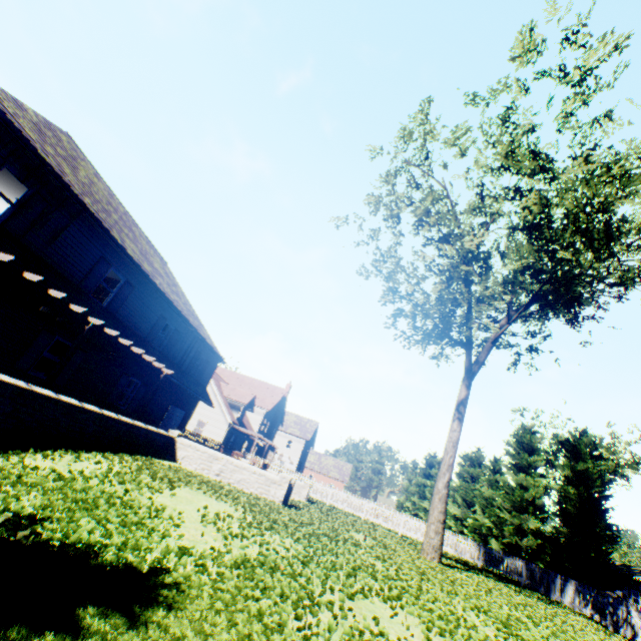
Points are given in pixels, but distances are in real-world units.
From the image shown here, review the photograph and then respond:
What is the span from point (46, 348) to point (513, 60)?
861 inches

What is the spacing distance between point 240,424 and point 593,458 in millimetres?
31278

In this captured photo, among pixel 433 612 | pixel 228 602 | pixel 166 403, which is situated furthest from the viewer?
pixel 166 403

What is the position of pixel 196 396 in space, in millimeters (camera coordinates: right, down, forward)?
(-8129, 4969, 21062)

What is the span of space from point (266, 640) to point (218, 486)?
7273 millimetres

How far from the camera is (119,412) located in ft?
55.1

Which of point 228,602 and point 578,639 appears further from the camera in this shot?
point 578,639

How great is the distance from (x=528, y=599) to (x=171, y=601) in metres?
15.9

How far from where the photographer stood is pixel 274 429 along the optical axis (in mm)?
48125

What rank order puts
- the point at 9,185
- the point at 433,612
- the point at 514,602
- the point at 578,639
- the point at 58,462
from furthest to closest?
1. the point at 9,185
2. the point at 514,602
3. the point at 578,639
4. the point at 58,462
5. the point at 433,612

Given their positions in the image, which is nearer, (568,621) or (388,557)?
(388,557)

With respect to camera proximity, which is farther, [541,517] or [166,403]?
[541,517]

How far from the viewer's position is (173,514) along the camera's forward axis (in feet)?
20.9

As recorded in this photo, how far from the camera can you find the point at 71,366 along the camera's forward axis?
1341 cm

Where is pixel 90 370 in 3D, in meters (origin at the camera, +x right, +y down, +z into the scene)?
(-10.32, 2.23, 14.39)

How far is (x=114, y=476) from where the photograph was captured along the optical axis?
23.7 feet

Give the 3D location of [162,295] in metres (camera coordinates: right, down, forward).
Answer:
(-8.40, -1.31, 17.06)

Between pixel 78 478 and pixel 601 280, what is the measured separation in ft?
75.0

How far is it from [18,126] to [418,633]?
15.6m

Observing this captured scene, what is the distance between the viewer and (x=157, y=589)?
149 inches

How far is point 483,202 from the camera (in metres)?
16.6

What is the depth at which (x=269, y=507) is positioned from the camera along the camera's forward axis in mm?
9953

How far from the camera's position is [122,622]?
3.13 meters
